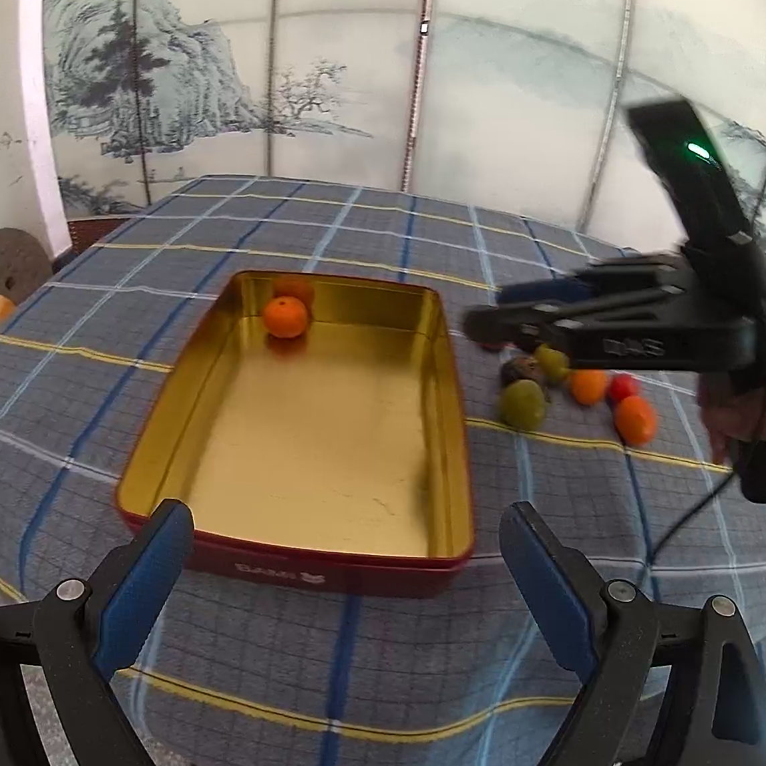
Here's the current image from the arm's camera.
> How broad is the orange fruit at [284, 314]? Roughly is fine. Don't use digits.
four centimetres
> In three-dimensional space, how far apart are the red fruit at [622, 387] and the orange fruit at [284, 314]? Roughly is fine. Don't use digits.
thirty centimetres
